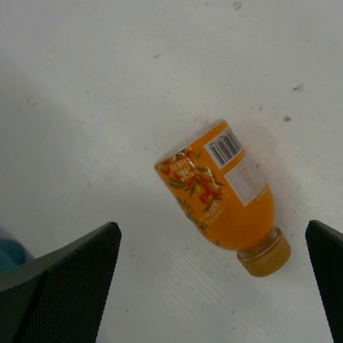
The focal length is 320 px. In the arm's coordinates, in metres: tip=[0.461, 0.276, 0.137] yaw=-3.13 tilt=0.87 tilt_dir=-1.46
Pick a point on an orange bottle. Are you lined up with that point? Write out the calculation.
Orange bottle: pixel (220, 193)
Spot straight below the gripper: (225, 206)
Offset right in the picture ≈ -0.003 m
Offset up in the picture ≈ 0.009 m
Picture right, in the arm's axes = (cos(yaw), sin(yaw)) = (cos(-3.13), sin(-3.13)) = (-1.000, -0.012)
Picture up, in the arm's axes = (-sin(yaw), cos(yaw)) = (0.012, -1.000)
Move = offset right × picture right + offset up × picture up = -0.003 × (-1.000, -0.012) + 0.009 × (0.012, -1.000) = (0.003, -0.009) m
New position = tip + move = (0.461, 0.276) + (0.003, -0.009) = (0.464, 0.267) m
Distance to move = √(0.003² + (-0.009)²) = 0.009 m
Lined up (within 0.02 m)? 0.009 < 0.02, so yes
